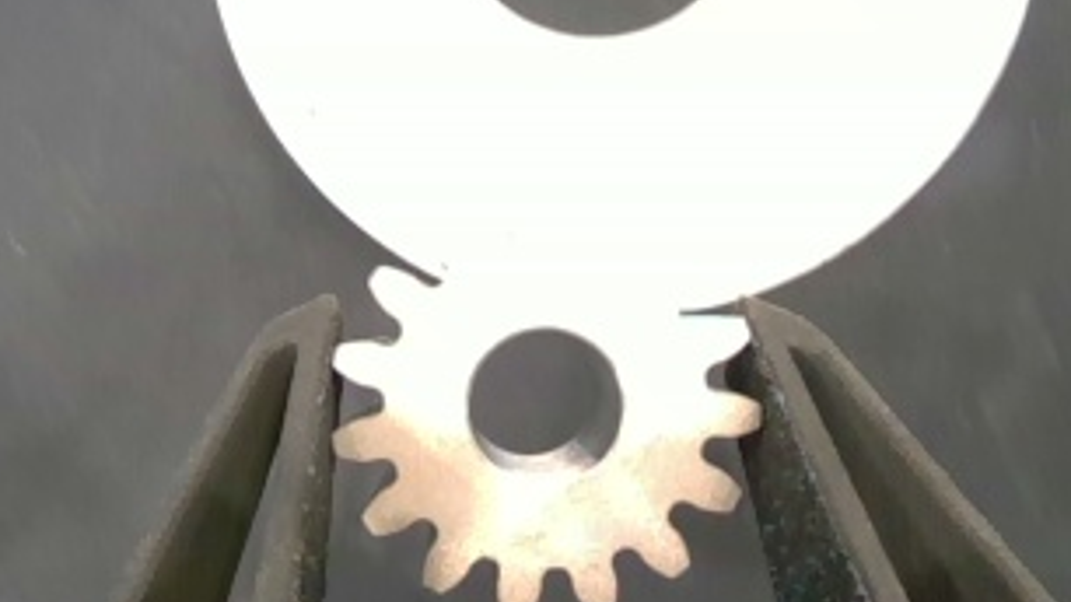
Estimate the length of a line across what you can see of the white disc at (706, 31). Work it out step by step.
True span: about 13.4 cm
Edges: (229, 31), (1016, 31)
Span in the image = 1016 - 229 = 787 px
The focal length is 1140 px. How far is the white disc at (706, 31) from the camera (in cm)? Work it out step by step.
Distance = focal length * true span / span in the image = 1140 * 13.4 / 787 = 19.4 cm
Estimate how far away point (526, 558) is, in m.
0.111
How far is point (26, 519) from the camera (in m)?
0.217
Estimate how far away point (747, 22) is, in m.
0.191
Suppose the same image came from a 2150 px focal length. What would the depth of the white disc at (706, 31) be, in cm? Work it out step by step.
Distance = focal length * true span / span in the image = 2150 * 13.4 / 787 = 36.6 cm
